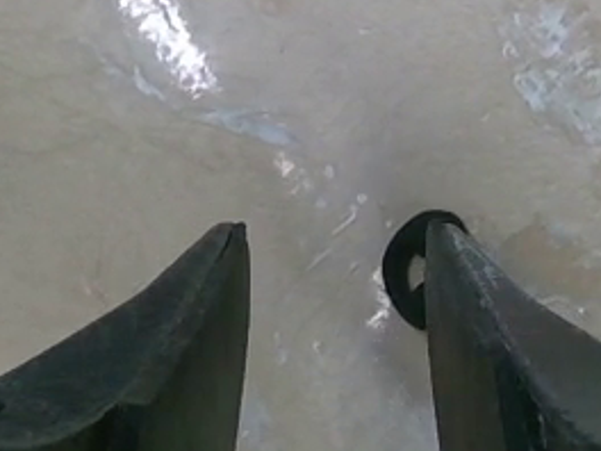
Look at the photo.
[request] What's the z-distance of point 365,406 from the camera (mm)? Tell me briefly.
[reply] Looking through the camera, point 365,406 is about 216mm away.
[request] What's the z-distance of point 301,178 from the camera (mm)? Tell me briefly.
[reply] Looking through the camera, point 301,178 is about 217mm away.
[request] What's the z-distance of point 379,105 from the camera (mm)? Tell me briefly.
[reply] Looking through the camera, point 379,105 is about 210mm away.
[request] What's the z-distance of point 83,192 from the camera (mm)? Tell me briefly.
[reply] Looking through the camera, point 83,192 is about 235mm away.
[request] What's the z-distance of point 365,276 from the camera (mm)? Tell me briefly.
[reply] Looking through the camera, point 365,276 is about 213mm away.
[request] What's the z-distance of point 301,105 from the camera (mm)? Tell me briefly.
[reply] Looking through the camera, point 301,105 is about 216mm away.
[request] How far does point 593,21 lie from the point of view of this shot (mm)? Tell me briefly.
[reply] The estimated depth of point 593,21 from the camera is 194mm.
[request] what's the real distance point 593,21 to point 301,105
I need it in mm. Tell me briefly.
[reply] Taking depth into account, point 593,21 and point 301,105 are 70mm apart.
